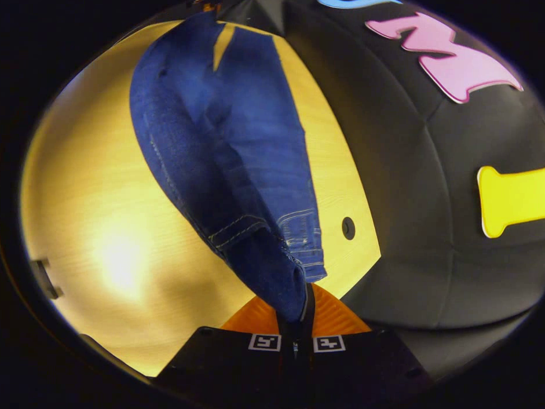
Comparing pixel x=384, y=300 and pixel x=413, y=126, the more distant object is pixel x=384, y=300.
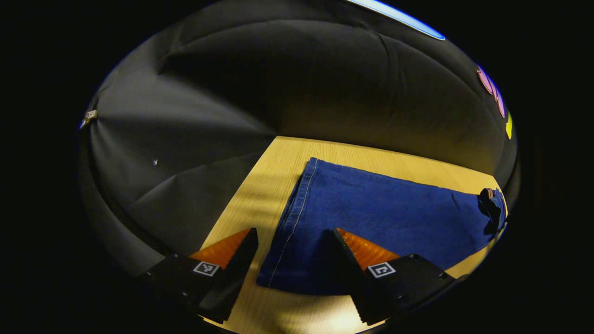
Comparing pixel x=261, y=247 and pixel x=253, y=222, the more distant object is pixel x=253, y=222.
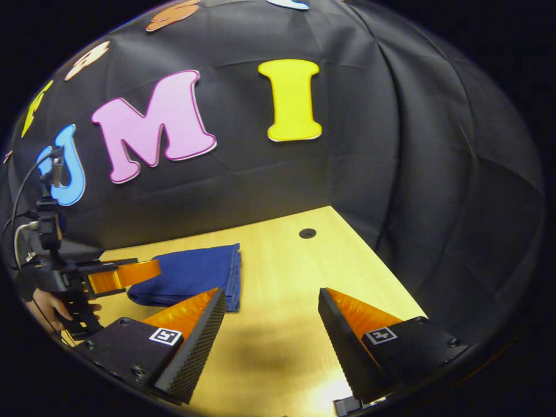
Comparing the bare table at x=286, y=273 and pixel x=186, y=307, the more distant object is the bare table at x=286, y=273.
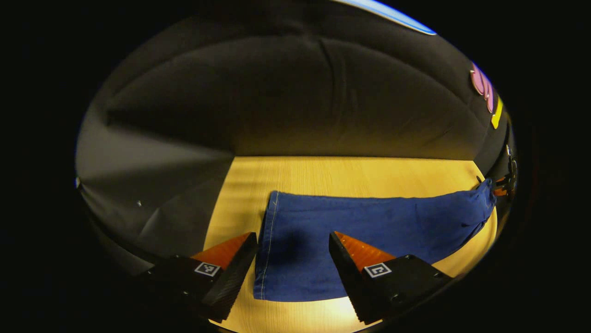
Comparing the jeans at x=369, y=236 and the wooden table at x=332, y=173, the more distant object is the wooden table.
